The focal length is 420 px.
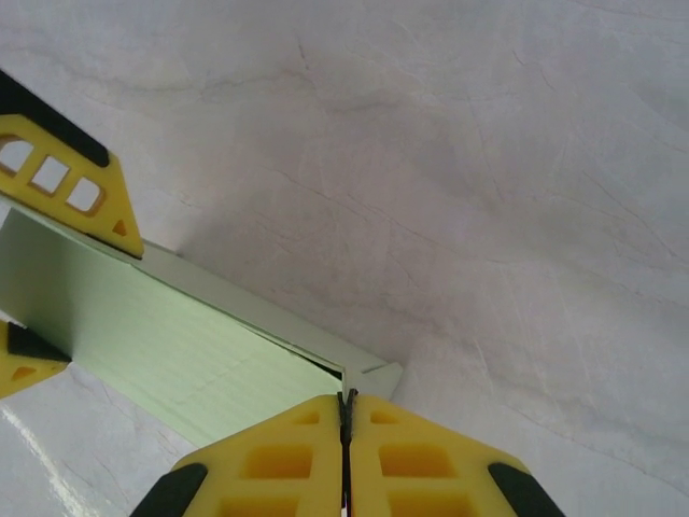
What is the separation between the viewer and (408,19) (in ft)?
0.782

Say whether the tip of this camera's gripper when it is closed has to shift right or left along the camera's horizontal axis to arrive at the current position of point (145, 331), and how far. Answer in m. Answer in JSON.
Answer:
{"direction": "left", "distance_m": 0.063}

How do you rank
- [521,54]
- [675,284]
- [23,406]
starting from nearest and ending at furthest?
[675,284] < [521,54] < [23,406]

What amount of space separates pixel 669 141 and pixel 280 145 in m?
0.198

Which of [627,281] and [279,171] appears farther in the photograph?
[279,171]

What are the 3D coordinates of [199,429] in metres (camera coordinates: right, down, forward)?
(-0.042, 0.050, 0.126)

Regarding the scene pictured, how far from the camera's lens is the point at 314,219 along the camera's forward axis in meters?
0.239

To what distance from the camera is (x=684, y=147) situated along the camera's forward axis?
0.648ft

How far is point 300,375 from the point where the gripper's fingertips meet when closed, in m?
0.029

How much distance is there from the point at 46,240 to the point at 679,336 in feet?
0.861

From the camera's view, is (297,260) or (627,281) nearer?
(627,281)

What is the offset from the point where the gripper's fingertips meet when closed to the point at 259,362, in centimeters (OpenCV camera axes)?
(-2.5, -0.5, 3.0)

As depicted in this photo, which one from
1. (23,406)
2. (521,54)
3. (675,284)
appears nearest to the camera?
(675,284)

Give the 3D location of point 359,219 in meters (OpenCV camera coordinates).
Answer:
(0.011, -0.022, 0.232)

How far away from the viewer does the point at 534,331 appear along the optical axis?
20.4 cm

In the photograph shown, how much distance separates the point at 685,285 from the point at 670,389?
1.86 inches

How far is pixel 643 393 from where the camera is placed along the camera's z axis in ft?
0.625

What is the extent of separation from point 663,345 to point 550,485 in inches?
3.25

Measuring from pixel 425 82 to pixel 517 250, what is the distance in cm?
10.4

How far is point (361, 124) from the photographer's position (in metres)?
0.238

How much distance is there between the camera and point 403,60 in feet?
0.775

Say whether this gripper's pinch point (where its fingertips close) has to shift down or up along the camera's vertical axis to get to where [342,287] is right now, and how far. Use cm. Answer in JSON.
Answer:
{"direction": "up", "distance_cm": 2.0}

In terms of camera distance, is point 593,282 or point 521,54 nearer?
point 593,282

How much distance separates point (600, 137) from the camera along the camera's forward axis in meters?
0.207

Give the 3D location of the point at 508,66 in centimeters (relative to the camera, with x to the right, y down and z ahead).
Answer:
(8.9, -10.2, 22.2)

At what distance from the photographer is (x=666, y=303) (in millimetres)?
192

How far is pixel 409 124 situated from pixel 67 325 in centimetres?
18.5
